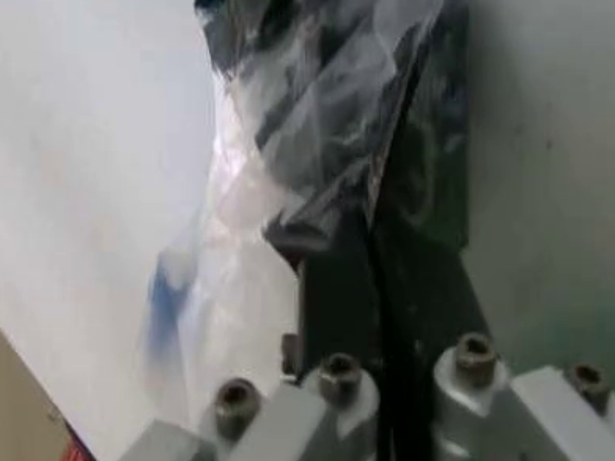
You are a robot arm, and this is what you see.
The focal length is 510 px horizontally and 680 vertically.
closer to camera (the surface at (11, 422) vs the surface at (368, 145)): the surface at (368, 145)
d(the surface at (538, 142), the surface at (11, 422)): 2.158 m
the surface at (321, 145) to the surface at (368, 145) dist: 0.012 m
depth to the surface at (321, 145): 0.127 m
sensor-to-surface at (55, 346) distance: 0.618 m
